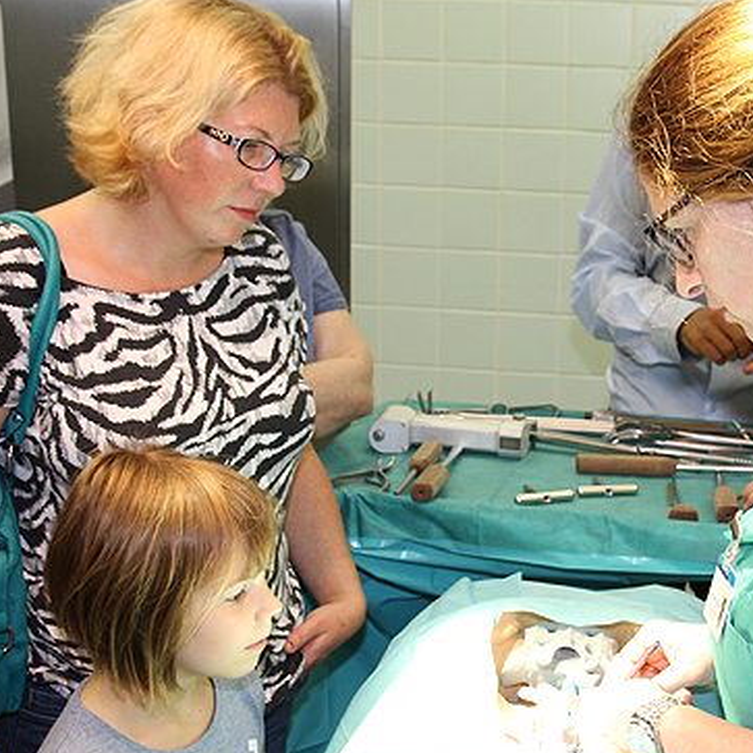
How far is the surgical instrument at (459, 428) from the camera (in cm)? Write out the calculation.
Endpoints: (369, 428), (531, 434)
Real span: about 37.9 cm
Span in pixels = sqrt((531 - 369)^2 + (434 - 428)^2) = 162 px
Focal length: about 1070 px
Distance from the camera = focal length * real span / span in pixels = 1070 * 37.9 / 162 = 250.3 cm
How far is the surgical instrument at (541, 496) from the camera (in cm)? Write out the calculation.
Endpoints: (514, 496), (575, 496)
Real span: about 12.6 cm
Span in pixels = 575 - 514 = 61 px
Distance from the camera = focal length * real span / span in pixels = 1070 * 12.6 / 61 = 221.0 cm
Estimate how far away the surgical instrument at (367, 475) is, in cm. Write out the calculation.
Endpoints: (330, 479), (391, 487)
Real span: about 13.3 cm
Span in pixels = sqrt((391 - 330)^2 + (487 - 479)^2) = 62 px
Distance from the camera = focal length * real span / span in pixels = 1070 * 13.3 / 62 = 229.5 cm
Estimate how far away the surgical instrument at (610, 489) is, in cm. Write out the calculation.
Endpoints: (575, 488), (638, 486)
Real span: about 13.3 cm
Span in pixels = sqrt((638 - 575)^2 + (488 - 486)^2) = 63 px
Distance from the camera = focal length * real span / span in pixels = 1070 * 13.3 / 63 = 225.9 cm
